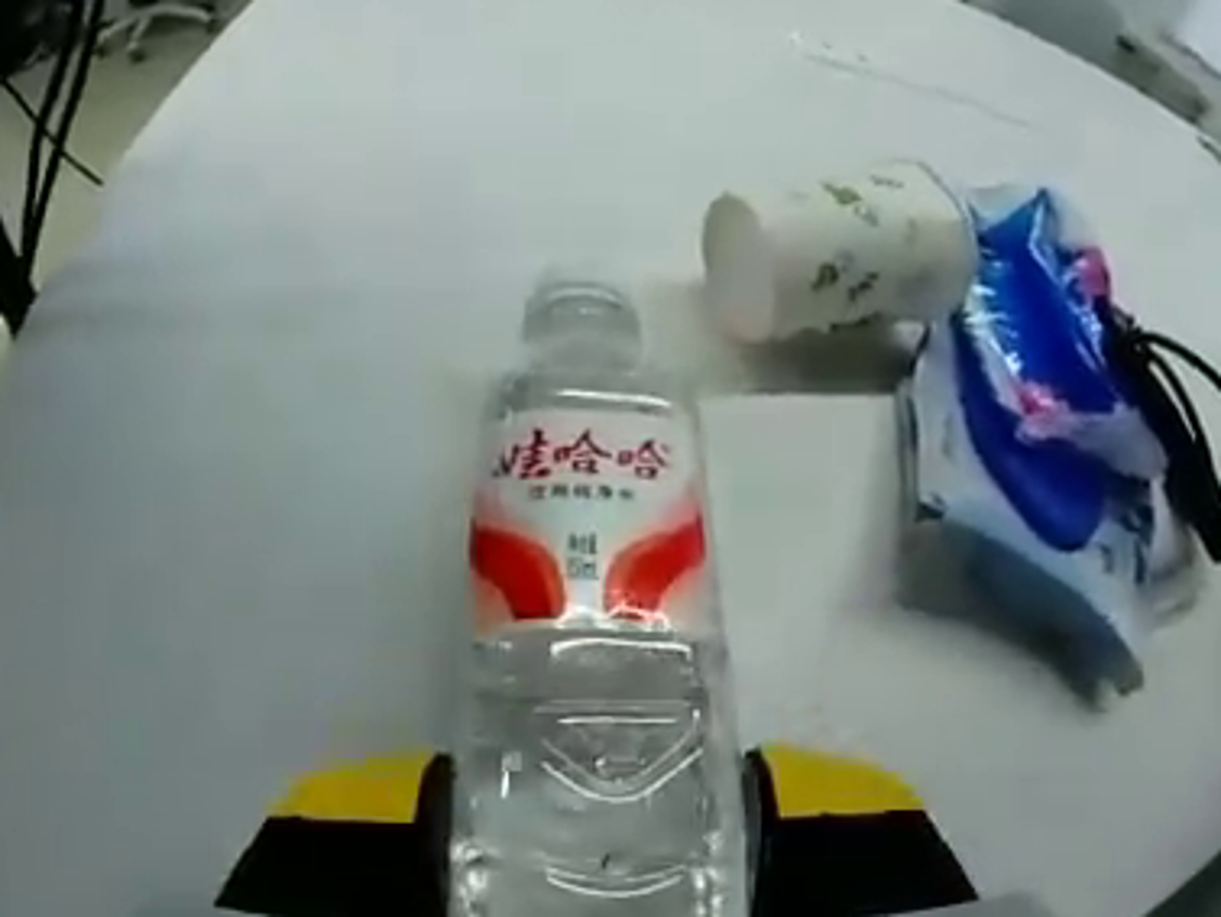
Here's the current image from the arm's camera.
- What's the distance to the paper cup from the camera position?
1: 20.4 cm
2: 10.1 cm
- 1
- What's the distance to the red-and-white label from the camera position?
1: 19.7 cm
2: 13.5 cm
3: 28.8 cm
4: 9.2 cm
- 2
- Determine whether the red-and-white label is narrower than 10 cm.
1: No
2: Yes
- 2
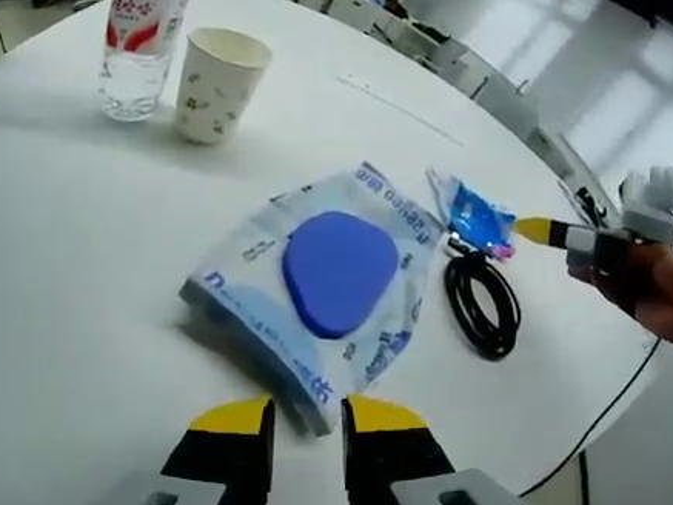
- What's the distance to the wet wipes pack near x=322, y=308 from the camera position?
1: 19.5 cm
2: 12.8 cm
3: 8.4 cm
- 1
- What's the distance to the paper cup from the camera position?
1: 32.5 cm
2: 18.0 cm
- 2
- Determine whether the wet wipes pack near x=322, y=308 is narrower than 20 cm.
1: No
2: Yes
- 2
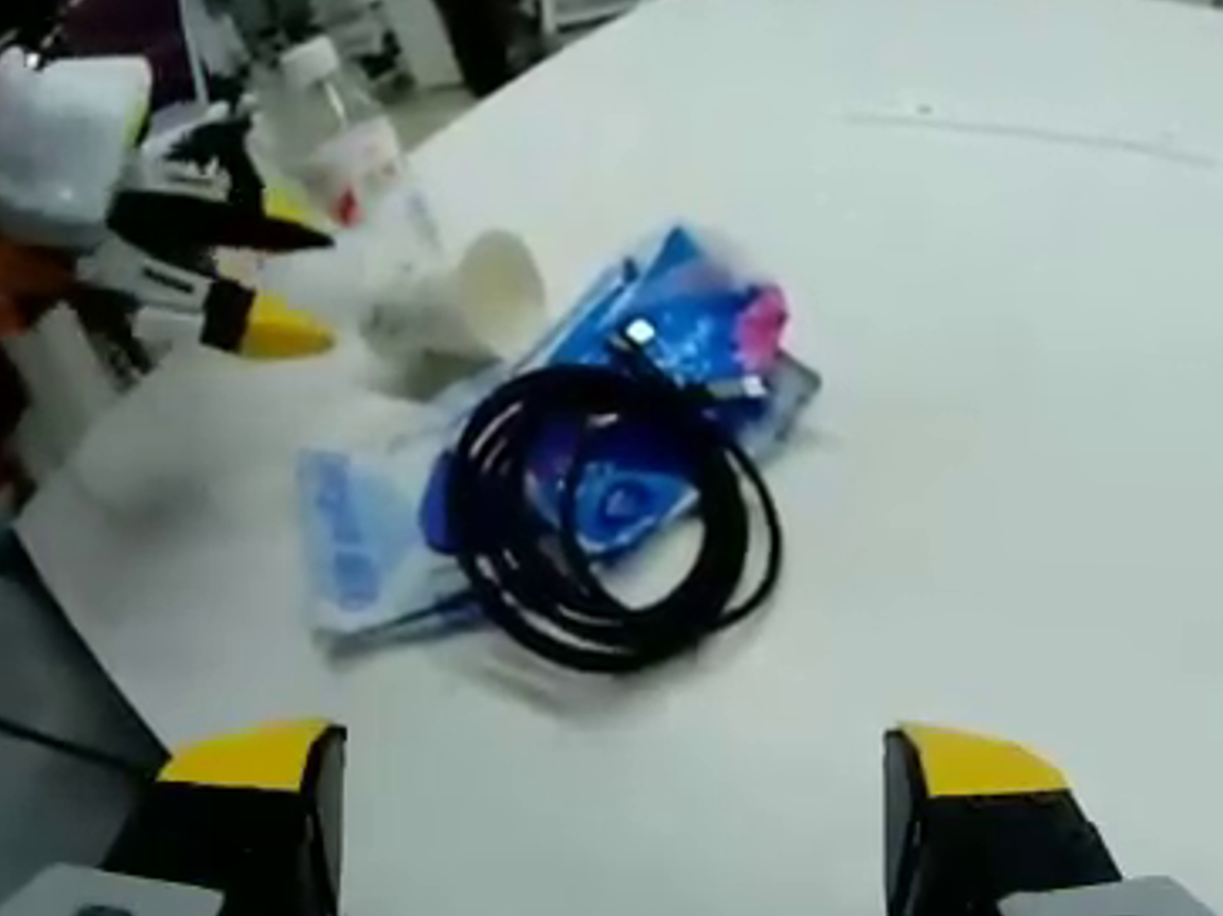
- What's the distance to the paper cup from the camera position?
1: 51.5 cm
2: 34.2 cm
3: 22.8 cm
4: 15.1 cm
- 2
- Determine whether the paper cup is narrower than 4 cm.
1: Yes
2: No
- 2
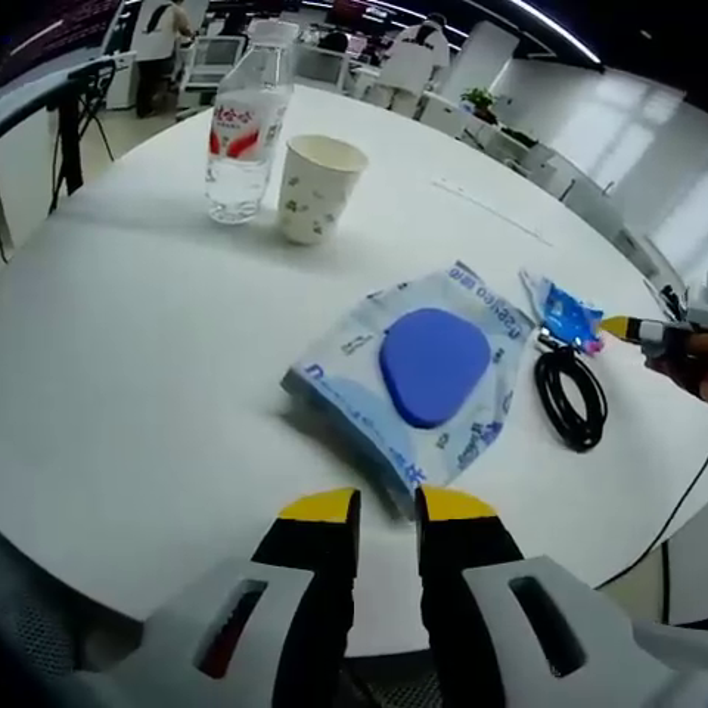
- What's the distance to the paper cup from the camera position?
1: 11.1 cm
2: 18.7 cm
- 2
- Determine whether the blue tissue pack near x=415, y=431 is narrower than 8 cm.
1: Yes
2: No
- 2
